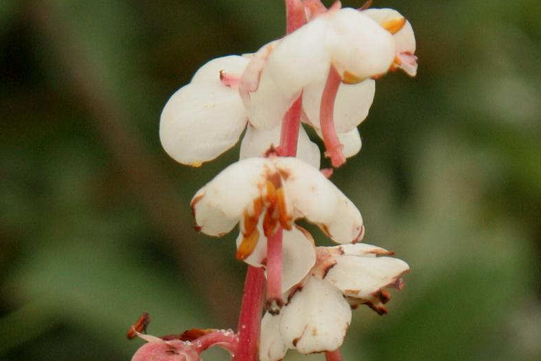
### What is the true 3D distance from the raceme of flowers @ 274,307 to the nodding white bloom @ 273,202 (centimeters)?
about 0.7 centimeters

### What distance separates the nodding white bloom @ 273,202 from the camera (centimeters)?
about 11.6 centimeters

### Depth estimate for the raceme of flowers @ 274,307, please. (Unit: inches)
about 4.6 inches

